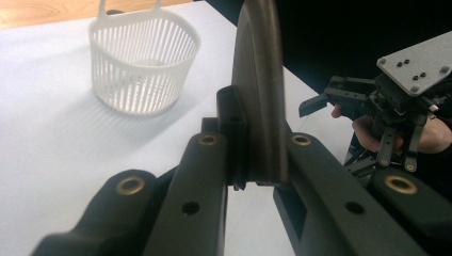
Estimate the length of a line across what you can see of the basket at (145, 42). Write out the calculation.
Actual size: about 11.1 cm
Edges: (92, 57), (194, 57)
Size in pixels = 194 - 92 = 102 px
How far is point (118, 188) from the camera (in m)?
0.062
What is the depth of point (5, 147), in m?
0.225
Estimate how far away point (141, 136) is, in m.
0.296
